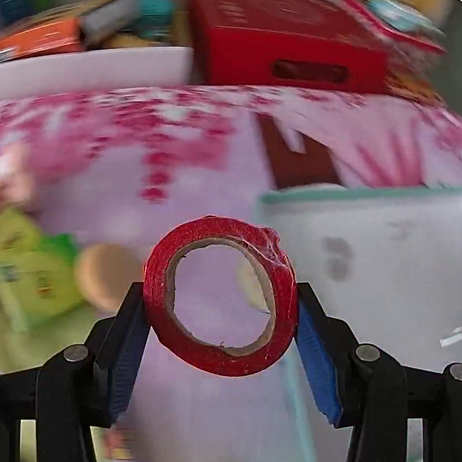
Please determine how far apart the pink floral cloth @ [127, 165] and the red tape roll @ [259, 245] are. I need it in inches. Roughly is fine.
Roughly 9 inches.

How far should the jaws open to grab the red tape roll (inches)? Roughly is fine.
Roughly 2 inches.

